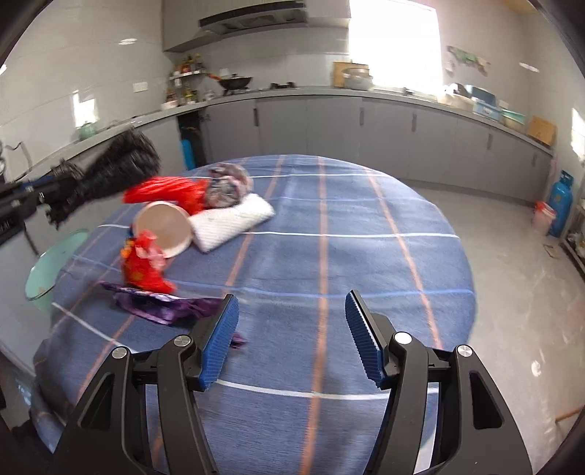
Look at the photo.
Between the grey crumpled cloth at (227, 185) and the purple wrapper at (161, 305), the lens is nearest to the purple wrapper.
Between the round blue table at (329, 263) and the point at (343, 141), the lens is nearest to the round blue table at (329, 263).
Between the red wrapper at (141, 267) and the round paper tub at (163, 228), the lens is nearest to the red wrapper.
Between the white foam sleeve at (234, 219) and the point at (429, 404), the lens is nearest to the point at (429, 404).
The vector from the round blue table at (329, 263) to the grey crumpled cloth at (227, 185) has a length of 16.1 centimetres.
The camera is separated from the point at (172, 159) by 127.7 centimetres.
